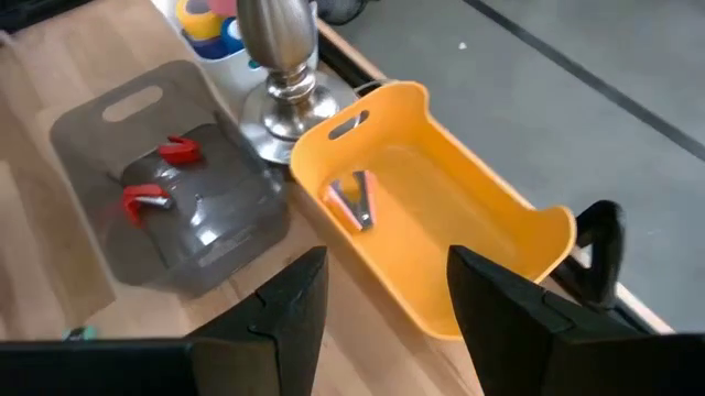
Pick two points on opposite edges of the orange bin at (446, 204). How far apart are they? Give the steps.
True size: about 13.8 cm
Edge pixels: (363, 256), (481, 159)
Apparent size = sqrt((481 - 363)^2 + (256 - 159)^2) = 153 px
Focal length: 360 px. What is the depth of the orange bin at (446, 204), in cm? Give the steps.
Depth = focal length * true size / apparent size = 360 * 13.8 / 153 = 32.5 cm
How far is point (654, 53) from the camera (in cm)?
161.0
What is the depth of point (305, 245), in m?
0.339
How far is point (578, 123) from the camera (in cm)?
143.1
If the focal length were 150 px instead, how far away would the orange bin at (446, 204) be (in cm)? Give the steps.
Depth = focal length * true size / apparent size = 150 * 13.8 / 153 = 13.5 cm
